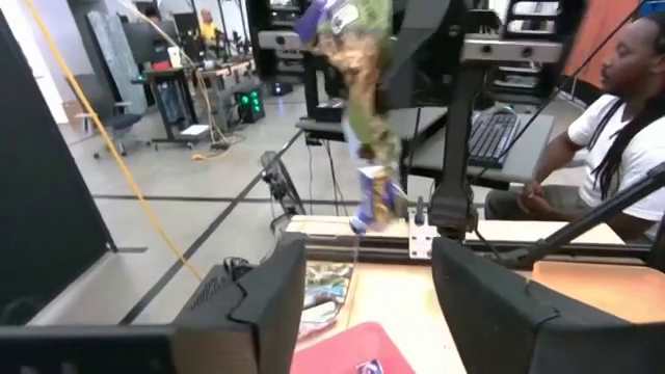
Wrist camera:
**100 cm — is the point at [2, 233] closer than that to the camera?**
no

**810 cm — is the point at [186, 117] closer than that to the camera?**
yes

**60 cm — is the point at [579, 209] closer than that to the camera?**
no

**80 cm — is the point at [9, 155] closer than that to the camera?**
no

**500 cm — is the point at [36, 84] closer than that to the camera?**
yes

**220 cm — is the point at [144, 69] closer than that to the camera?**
no

